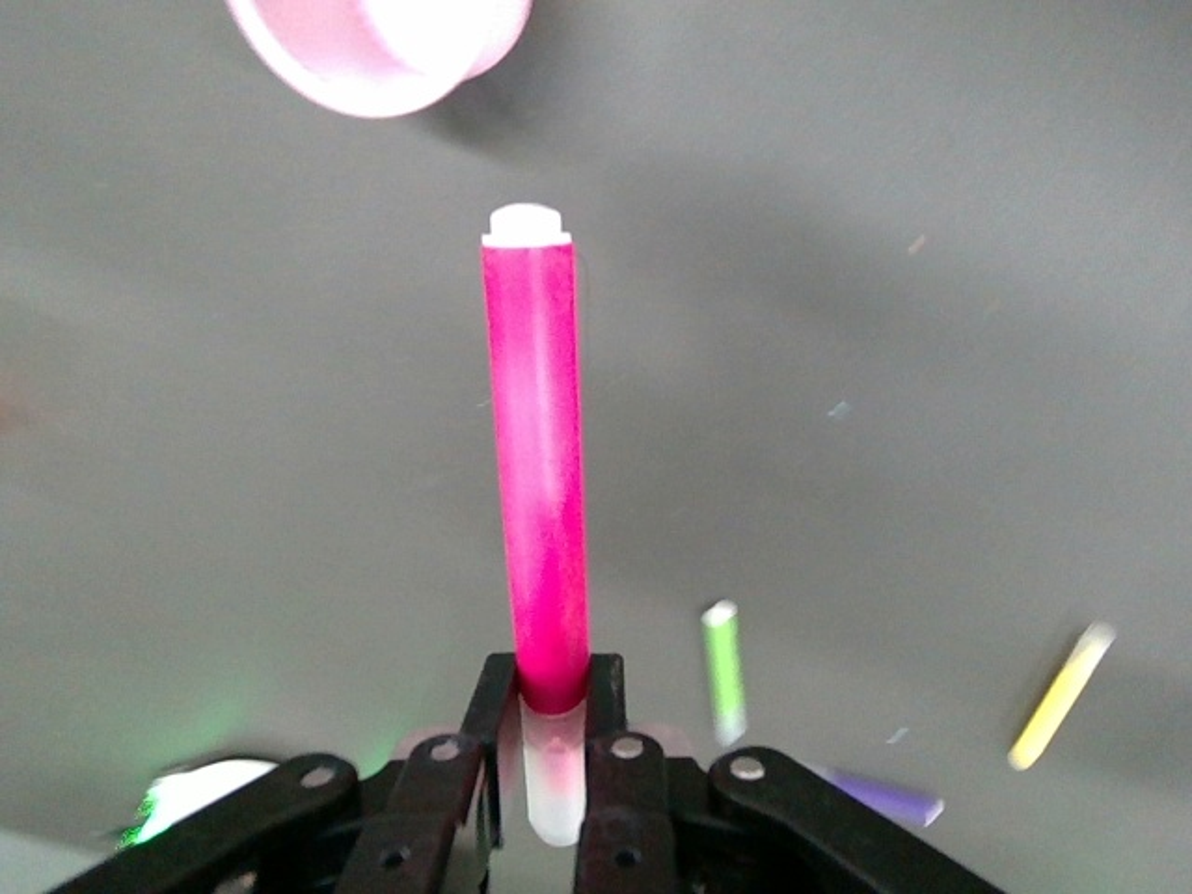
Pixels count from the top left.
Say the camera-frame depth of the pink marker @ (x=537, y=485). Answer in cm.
Approximately 12.7 cm
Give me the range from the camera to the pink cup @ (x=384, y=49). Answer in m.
Approximately 0.322 m
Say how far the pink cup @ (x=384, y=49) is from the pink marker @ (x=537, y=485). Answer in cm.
Approximately 28.4 cm
